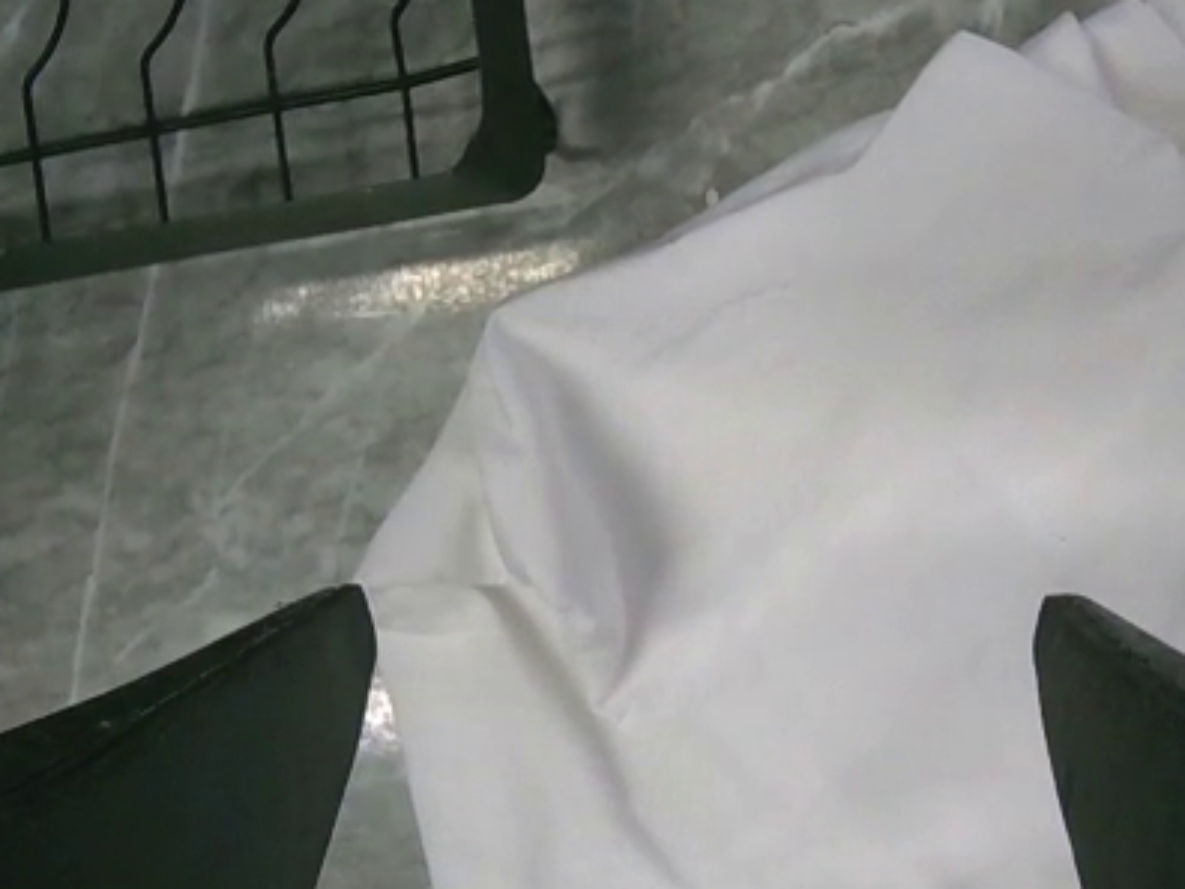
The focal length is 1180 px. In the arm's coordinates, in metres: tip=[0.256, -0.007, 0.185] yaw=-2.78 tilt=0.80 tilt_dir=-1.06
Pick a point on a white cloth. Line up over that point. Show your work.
White cloth: at (737, 525)
Where the gripper would land: (818, 489)
Error right in the picture ≈ -0.022 m
Error up in the picture ≈ -0.010 m
Picture right, in the arm's axes = (cos(yaw), sin(yaw)) = (cos(-2.78), sin(-2.78)) = (-0.935, -0.354)
Picture up, in the arm's axes = (-sin(yaw), cos(yaw)) = (0.354, -0.935)
Move = error right × picture right + error up × picture up = -0.022 × (-0.935, -0.354) + (-0.010) × (0.354, -0.935) = (0.017, 0.017) m
Target = tip + move = (0.256, -0.007) + (0.017, 0.017) = (0.273, 0.010) m
Distance to move = √(0.017² + 0.017²) = 0.024 m
Lined up before the move (within 0.02 m)? 0.024 ≥ 0.02, so no
